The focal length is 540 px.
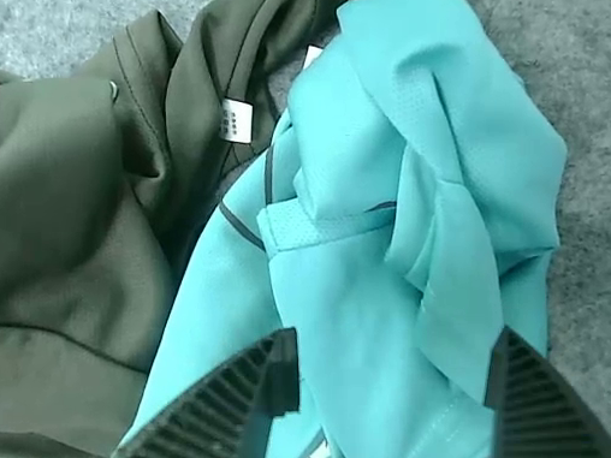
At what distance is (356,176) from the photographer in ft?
0.527

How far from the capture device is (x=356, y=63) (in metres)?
0.158

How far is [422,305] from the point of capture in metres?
0.163

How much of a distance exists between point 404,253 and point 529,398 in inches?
2.67

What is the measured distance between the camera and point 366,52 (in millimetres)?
156

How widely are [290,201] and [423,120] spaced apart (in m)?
0.049

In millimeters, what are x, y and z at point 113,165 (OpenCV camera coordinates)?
(-59, -19, 171)

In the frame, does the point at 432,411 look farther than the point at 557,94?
No

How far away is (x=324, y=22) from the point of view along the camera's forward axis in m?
0.204

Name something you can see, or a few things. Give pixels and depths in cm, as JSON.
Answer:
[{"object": "teal shirt", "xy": [403, 239], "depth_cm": 15.9}, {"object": "dark olive shirt", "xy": [55, 229], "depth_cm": 16.7}]

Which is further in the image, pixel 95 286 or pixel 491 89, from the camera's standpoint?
pixel 95 286

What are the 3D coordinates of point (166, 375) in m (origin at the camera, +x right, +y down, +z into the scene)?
(-0.045, 0.048, 0.178)

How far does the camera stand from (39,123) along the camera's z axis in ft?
0.523

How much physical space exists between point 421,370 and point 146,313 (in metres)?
0.094

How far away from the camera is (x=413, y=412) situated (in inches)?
6.97

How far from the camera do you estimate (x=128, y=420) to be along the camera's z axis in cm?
19.1

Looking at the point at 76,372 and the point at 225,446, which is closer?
the point at 225,446
